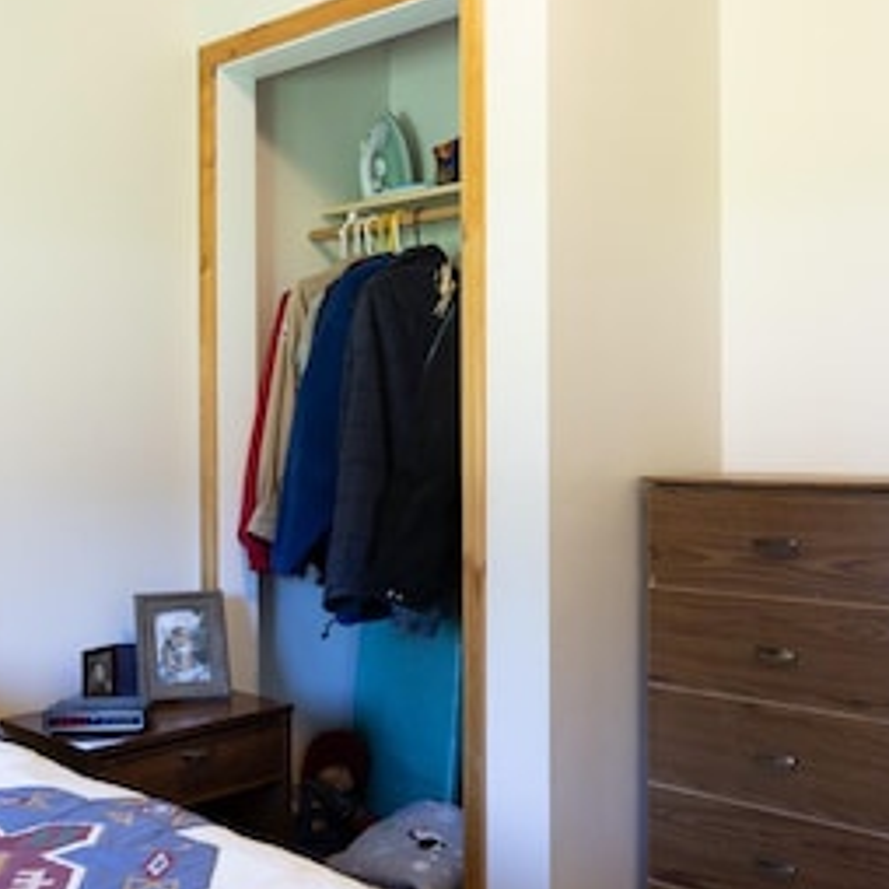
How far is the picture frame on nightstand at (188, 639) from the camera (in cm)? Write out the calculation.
Edge pixels: (184, 591), (183, 700)
Physical size ~ 25.4 cm
Apparent size = sqrt((184 - 183)**2 + (700 - 591)**2) = 109 px
Focal length ~ 1120 px
Depth = focal length * physical size / apparent size = 1120 * 25.4 / 109 = 261.0 cm
